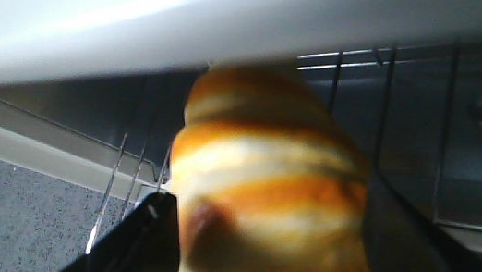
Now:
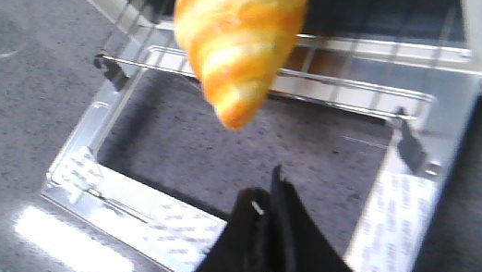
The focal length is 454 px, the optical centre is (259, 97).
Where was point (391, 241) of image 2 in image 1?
out of view
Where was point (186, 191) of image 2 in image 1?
out of view
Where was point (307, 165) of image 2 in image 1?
out of view
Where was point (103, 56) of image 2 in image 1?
hidden
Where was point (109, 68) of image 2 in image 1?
out of view
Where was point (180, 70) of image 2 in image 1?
hidden
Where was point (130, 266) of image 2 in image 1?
out of view
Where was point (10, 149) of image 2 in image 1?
out of view
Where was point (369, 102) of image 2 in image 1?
out of view
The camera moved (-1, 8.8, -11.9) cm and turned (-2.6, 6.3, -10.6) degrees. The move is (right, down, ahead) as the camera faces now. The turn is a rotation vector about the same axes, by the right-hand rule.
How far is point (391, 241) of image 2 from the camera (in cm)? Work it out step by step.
Same point in image 1: out of view, so can't triangulate
Depth by eye ≈ 22.3 cm
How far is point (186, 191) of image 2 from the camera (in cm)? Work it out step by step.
Same point in image 1: out of view, so can't triangulate
Depth by eye ≈ 34.2 cm
